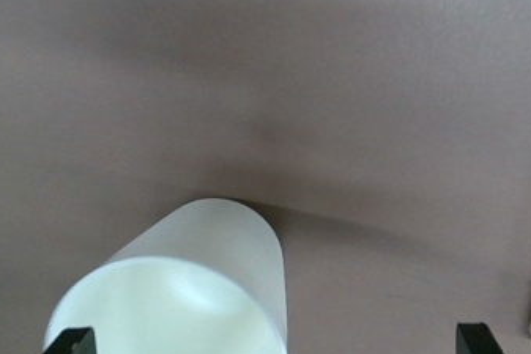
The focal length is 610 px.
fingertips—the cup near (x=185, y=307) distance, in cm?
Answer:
10.5 centimetres
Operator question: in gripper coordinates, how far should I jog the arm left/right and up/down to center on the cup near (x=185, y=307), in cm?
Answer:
left: 4.4 centimetres, then down: 3.3 centimetres
